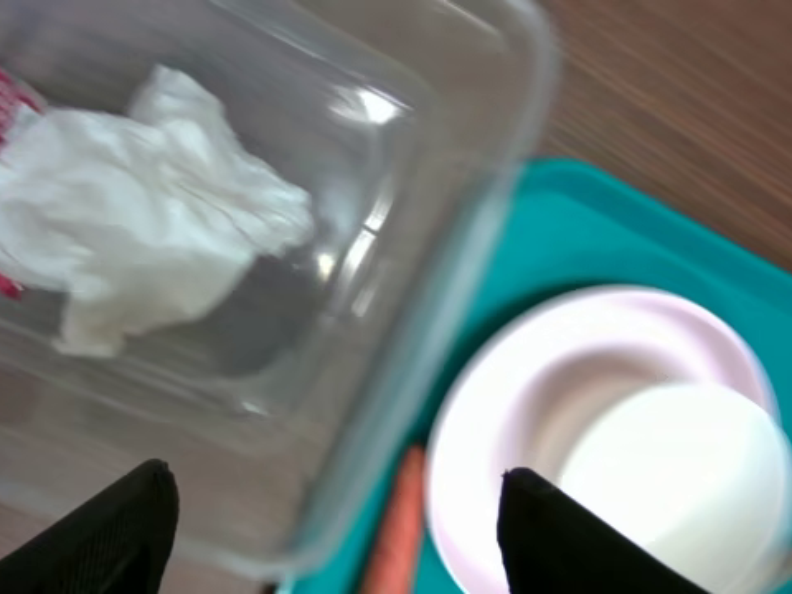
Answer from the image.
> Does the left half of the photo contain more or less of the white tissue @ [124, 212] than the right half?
more
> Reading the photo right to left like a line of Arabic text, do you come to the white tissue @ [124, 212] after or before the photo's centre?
after
